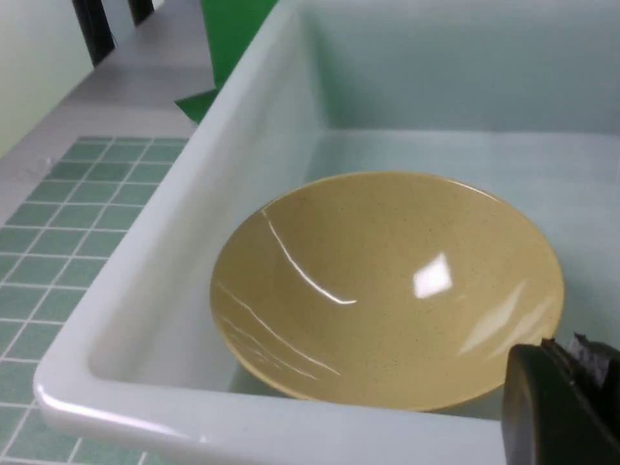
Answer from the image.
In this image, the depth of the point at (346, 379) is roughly 39.8 cm.
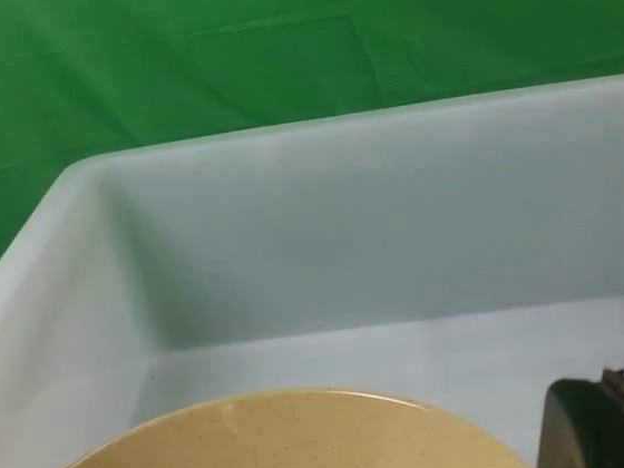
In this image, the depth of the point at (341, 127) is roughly 67.4 cm.
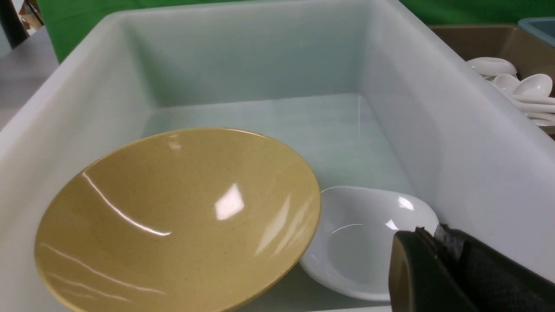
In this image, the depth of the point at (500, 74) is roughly 56.7 cm.
